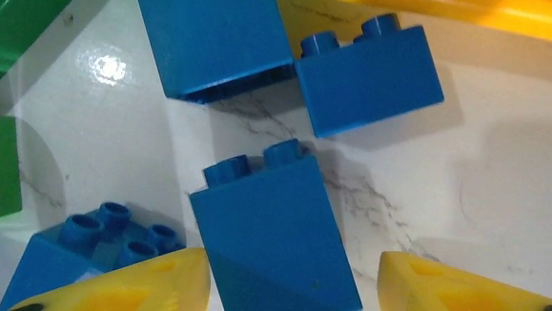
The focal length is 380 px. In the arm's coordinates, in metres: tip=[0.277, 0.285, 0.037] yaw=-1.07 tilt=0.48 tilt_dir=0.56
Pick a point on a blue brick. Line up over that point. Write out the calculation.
Blue brick: pixel (274, 256)
Where the gripper would land: (294, 270)
Offset right in the picture: about -0.005 m
Offset up in the picture: about 0.005 m
Picture right, in the arm's axes = (cos(yaw), sin(yaw)) = (cos(-1.07), sin(-1.07)) = (0.480, -0.877)
Picture up, in the arm's axes = (-sin(yaw), cos(yaw)) = (0.877, 0.480)
Move = offset right * picture right + offset up * picture up = -0.005 * (0.480, -0.877) + 0.005 * (0.877, 0.480) = (0.002, 0.007) m
Goal = tip + move = (0.277, 0.285) + (0.002, 0.007) = (0.279, 0.292) m
Distance to move = sqrt(0.002^2 + 0.007^2) = 0.007 m
Already lined up (within 0.02 m)? 0.007 < 0.02, so yes
